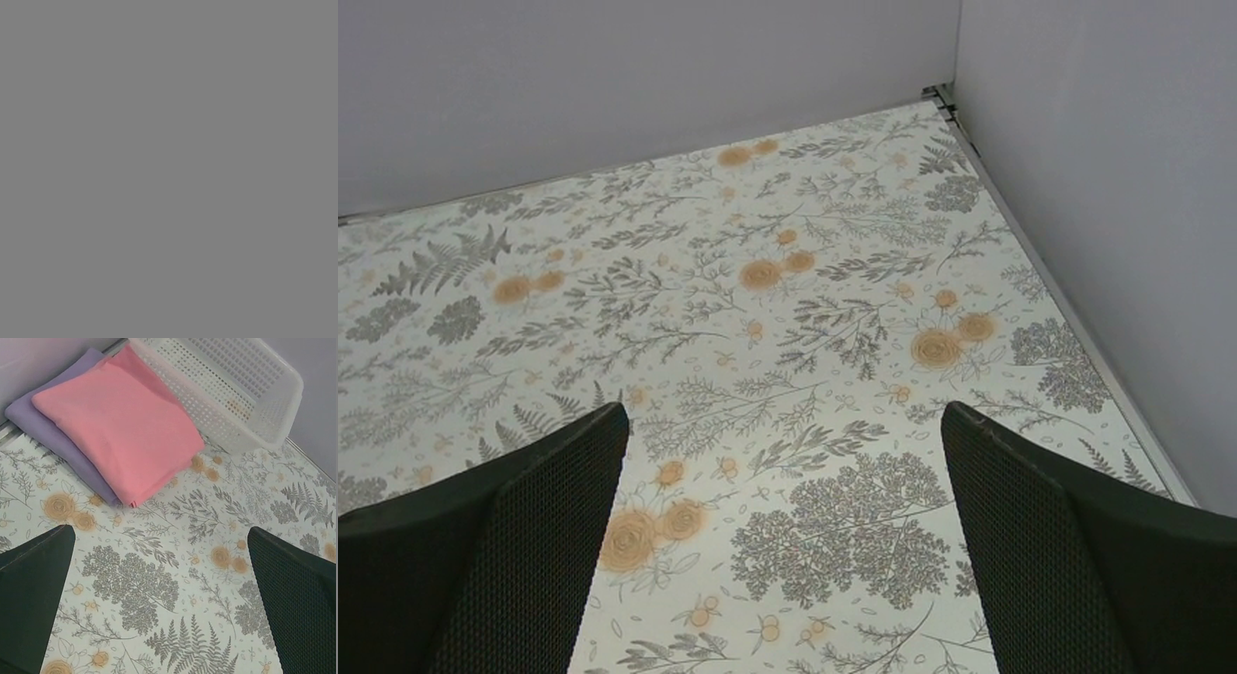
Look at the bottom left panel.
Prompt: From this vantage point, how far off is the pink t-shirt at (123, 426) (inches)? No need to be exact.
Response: 19 in

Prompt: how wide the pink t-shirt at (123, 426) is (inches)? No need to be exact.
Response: 9 in

